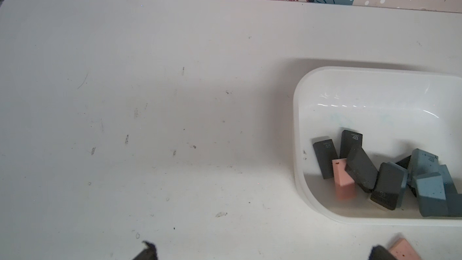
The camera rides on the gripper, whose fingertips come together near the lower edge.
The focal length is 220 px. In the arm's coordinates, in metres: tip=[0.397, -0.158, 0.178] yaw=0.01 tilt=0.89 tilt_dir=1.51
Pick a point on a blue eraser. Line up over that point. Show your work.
Blue eraser: pixel (426, 183)
Going straight down, the gripper lands at: (247, 244)
Offset right in the image: about 0.191 m
Offset up in the image: about 0.055 m
Image right, in the arm's axes = (cos(yaw), sin(yaw)) = (cos(0.01), sin(0.01)) = (1.000, 0.010)
Image up, in the arm's axes = (-sin(yaw), cos(yaw)) = (-0.010, 1.000)
Move = offset right * image right + offset up * image up = 0.191 * (1.000, 0.010) + 0.055 * (-0.010, 1.000) = (0.190, 0.057) m
Target = tip + move = (0.397, -0.158) + (0.190, 0.057) = (0.587, -0.101) m
Length of the move = sqrt(0.190^2 + 0.057^2) = 0.198 m
Lined up already (within 0.02 m)? 0.198 >= 0.02, so no
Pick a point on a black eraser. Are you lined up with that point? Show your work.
Black eraser: pixel (324, 147)
Going straight down, the gripper lands at: (247, 244)
Offset right in the image: about 0.094 m
Offset up in the image: about 0.103 m
Image right, in the arm's axes = (cos(yaw), sin(yaw)) = (cos(0.01), sin(0.01)) = (1.000, 0.010)
Image up, in the arm's axes = (-sin(yaw), cos(yaw)) = (-0.010, 1.000)
Move = offset right * image right + offset up * image up = 0.094 * (1.000, 0.010) + 0.103 * (-0.010, 1.000) = (0.093, 0.104) m
Target = tip + move = (0.397, -0.158) + (0.093, 0.104) = (0.490, -0.054) m
Length of the move = sqrt(0.093^2 + 0.104^2) = 0.140 m
Lined up (within 0.02 m)? 0.140 >= 0.02, so no
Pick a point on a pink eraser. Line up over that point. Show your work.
Pink eraser: pixel (402, 250)
Going straight down, the gripper lands at: (247, 244)
Offset right in the image: about 0.173 m
Offset up in the image: about -0.007 m
Image right, in the arm's axes = (cos(yaw), sin(yaw)) = (cos(0.01), sin(0.01)) = (1.000, 0.010)
Image up, in the arm's axes = (-sin(yaw), cos(yaw)) = (-0.010, 1.000)
Move = offset right * image right + offset up * image up = 0.173 * (1.000, 0.010) + (-0.007) * (-0.010, 1.000) = (0.173, -0.005) m
Target = tip + move = (0.397, -0.158) + (0.173, -0.005) = (0.570, -0.163) m
Length of the move = sqrt(0.173^2 + (-0.005)^2) = 0.173 m
Lined up already (within 0.02 m)? 0.173 >= 0.02, so no
